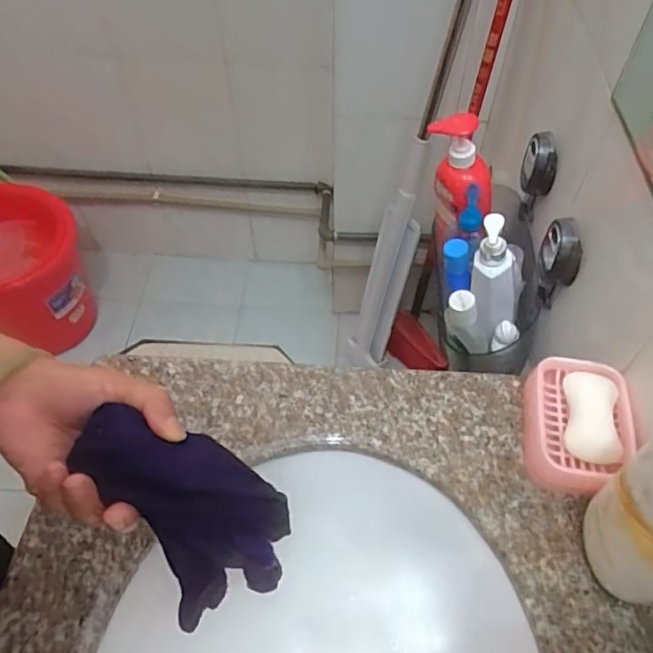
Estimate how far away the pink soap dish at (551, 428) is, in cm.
49.6
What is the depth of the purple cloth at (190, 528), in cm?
34.2
